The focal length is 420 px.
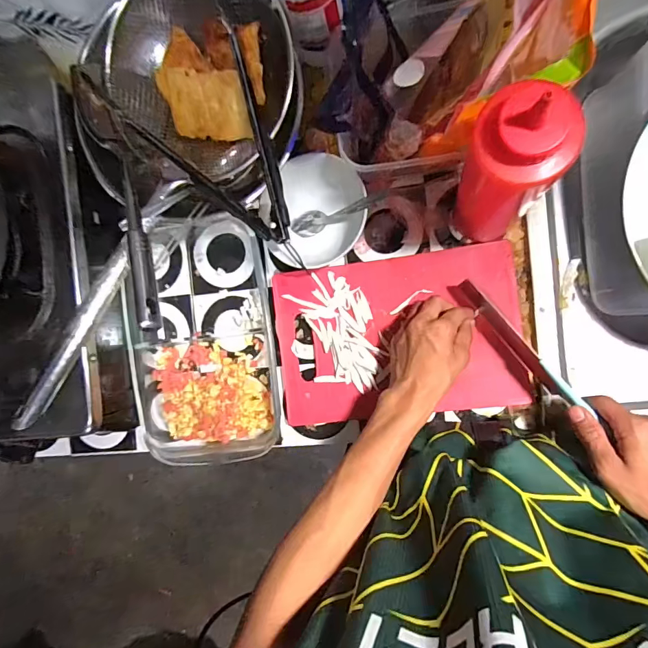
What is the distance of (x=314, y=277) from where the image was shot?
0.504 m

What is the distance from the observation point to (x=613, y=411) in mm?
355

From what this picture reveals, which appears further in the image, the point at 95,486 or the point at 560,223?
the point at 95,486

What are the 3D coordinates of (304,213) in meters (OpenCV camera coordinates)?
(-0.021, -0.130, 0.506)

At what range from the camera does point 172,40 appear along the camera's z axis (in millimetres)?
447

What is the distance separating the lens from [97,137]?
0.478 meters

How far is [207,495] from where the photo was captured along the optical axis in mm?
1294

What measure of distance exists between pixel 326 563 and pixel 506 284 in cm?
33.9

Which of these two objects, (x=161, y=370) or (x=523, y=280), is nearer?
(x=523, y=280)

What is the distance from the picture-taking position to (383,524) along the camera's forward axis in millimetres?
352

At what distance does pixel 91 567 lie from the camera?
1441mm

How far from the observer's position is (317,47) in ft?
1.449

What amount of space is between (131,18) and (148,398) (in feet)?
1.395

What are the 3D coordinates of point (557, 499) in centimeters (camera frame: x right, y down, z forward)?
(18.9, 14.2, 32.8)

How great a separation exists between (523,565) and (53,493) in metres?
1.714

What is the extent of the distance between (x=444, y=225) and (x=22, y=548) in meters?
1.891

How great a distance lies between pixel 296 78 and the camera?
0.426 meters

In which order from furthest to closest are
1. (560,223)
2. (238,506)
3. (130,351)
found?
(238,506), (130,351), (560,223)

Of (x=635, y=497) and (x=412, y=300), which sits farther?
(x=412, y=300)

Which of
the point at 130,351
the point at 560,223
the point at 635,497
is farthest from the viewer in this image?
the point at 130,351

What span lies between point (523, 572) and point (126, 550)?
1.496 meters

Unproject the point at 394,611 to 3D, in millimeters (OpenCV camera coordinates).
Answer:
(45, 182, 260)

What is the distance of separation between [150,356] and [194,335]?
0.066m
